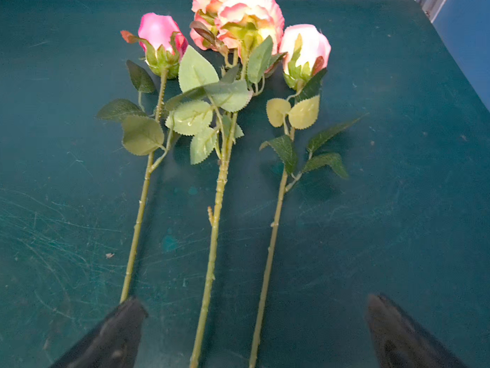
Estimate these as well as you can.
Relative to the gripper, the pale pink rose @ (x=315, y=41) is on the right.
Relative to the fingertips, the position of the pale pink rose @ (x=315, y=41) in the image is higher.
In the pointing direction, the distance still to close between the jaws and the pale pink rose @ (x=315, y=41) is 8.7 inches.
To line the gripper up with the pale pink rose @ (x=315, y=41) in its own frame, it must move 3.9 inches up.
